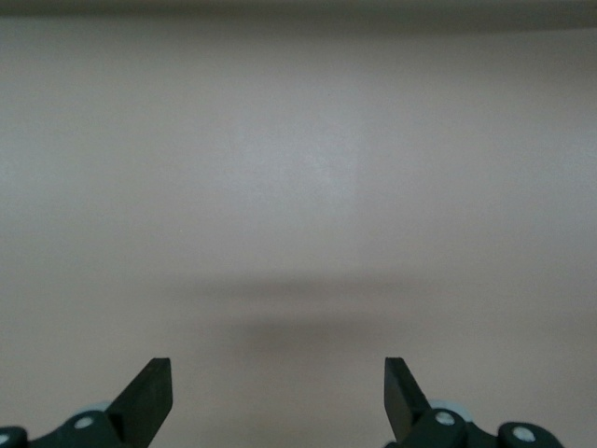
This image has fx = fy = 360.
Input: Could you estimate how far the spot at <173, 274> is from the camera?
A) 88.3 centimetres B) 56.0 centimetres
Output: B
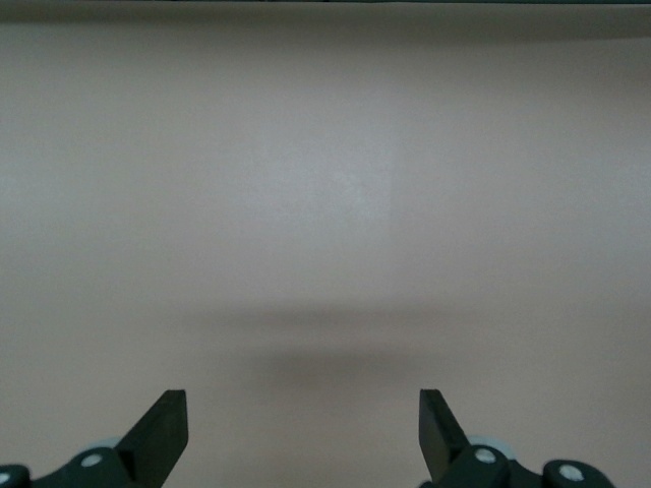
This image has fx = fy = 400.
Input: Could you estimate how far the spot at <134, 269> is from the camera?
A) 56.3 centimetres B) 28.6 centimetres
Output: A
